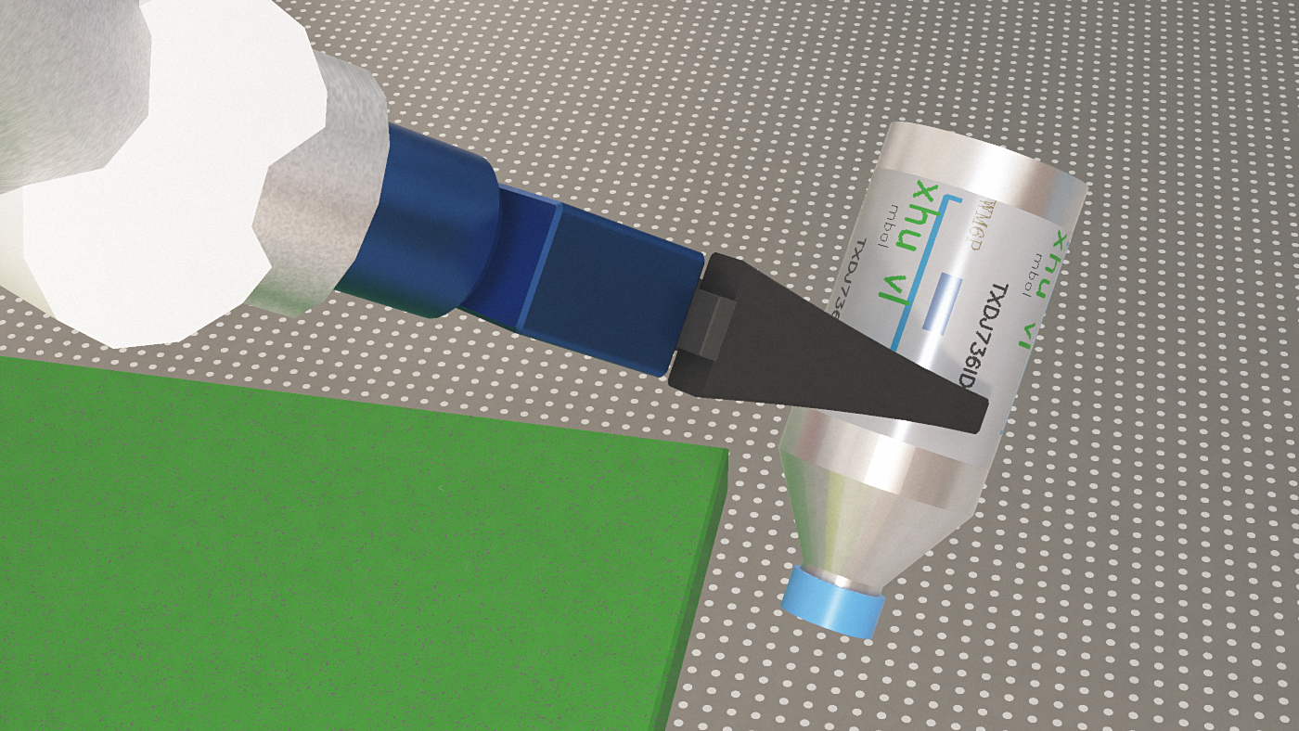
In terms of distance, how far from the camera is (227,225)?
46.2 cm

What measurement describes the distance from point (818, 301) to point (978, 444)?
1775 mm

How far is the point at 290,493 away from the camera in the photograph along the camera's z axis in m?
0.917

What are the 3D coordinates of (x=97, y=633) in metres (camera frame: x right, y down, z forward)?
(-0.230, 0.111, 0.848)

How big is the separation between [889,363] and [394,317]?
1823 millimetres

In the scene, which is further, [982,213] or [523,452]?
[523,452]

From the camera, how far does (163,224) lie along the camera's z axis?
44.6cm

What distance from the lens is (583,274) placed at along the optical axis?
506 millimetres

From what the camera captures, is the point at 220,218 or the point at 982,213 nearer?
the point at 220,218

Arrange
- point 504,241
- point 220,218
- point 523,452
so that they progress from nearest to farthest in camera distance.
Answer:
point 220,218, point 504,241, point 523,452

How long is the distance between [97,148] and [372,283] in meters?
0.102

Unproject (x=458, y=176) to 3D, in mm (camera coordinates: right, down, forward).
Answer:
(-48, -47, 509)

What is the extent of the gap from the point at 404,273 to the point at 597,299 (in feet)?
0.158

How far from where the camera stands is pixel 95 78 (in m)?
0.392

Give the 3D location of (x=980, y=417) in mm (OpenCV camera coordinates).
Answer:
(97, 15, 595)

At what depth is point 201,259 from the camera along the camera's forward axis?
0.459 m

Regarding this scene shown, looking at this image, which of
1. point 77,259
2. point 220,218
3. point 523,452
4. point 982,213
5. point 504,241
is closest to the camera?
point 77,259

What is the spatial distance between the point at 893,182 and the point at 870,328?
0.045 m

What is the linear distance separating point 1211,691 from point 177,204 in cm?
160.6

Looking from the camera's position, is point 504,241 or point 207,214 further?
point 504,241

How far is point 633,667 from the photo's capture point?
832 millimetres

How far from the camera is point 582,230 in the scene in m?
0.503

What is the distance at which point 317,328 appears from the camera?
233.7 centimetres
